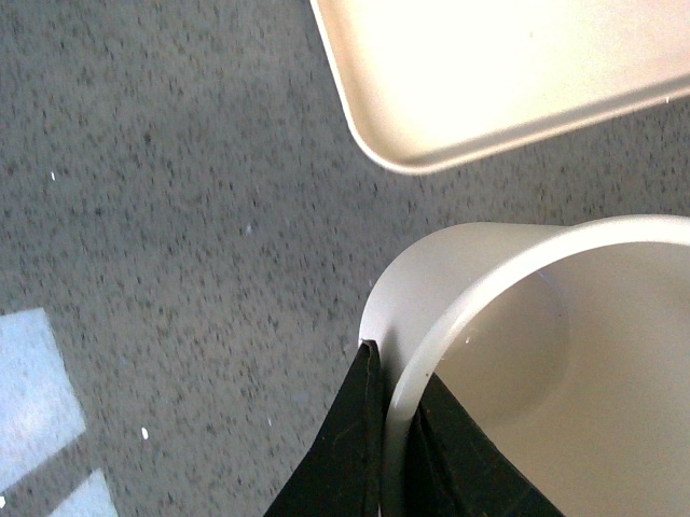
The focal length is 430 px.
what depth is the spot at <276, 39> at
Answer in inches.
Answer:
roughly 8.6 in
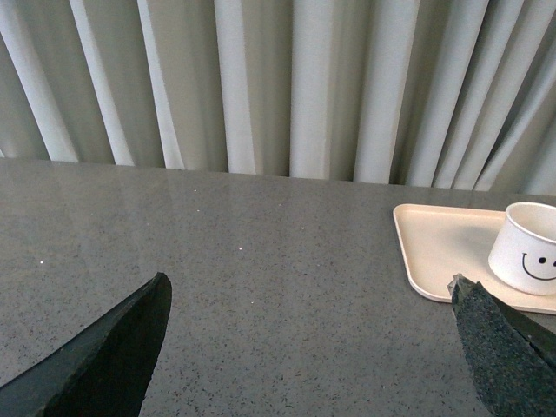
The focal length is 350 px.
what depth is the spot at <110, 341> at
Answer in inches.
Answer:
roughly 2.8 in
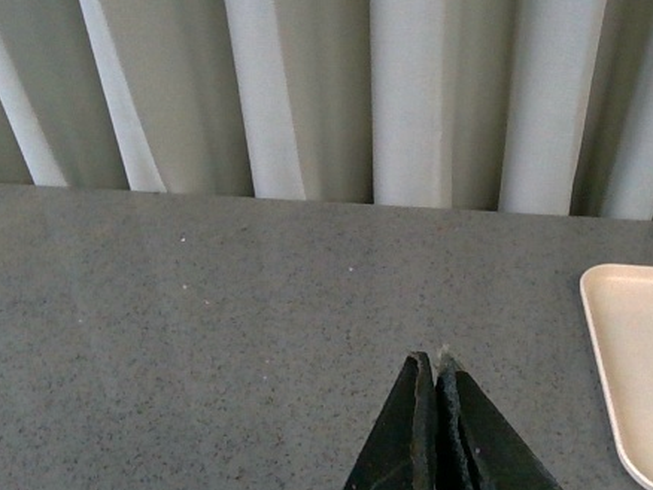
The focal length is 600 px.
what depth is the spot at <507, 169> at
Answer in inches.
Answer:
roughly 23.0 in
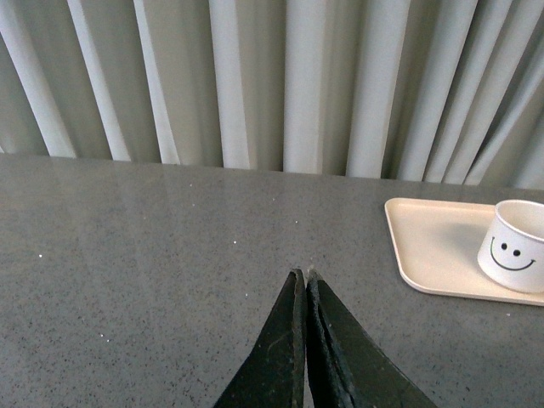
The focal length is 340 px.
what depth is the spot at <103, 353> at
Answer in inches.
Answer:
roughly 13.5 in
